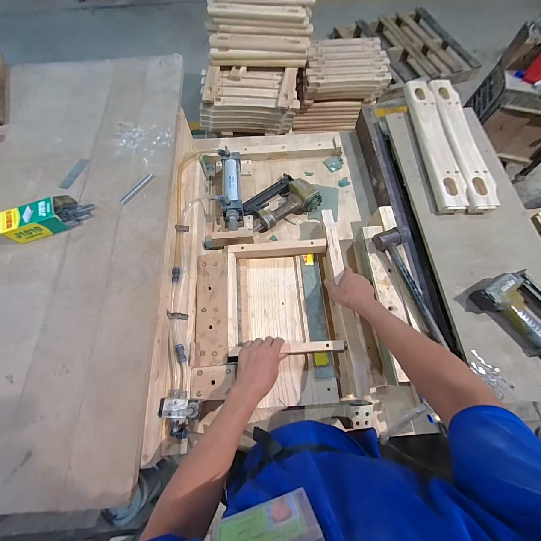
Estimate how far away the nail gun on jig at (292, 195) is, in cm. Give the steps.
Opposite edges: (253, 229), (316, 189)
Physical size ≈ 23.4 cm
Size in the image = √((316 - 253)² + (229 - 189)²) = 75 px
Focal length ≈ 250 px
Distance from the camera = focal length · physical size / size in the image = 250 · 23.4 / 75 = 78.0 cm
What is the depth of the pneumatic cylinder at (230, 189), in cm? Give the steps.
Opposite edges: (227, 147), (232, 231)
Physical size ≈ 26.0 cm
Size in the image = √((232 - 227)² + (231 - 147)²) = 84 px
Distance from the camera = focal length · physical size / size in the image = 250 · 26.0 / 84 = 77.4 cm
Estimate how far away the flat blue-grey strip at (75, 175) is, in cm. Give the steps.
Opposite edges: (86, 159), (61, 189)
Physical size ≈ 10.7 cm
Size in the image = √((86 - 61)² + (189 - 159)²) = 39 px
Distance from the camera = focal length · physical size / size in the image = 250 · 10.7 / 39 = 68.6 cm
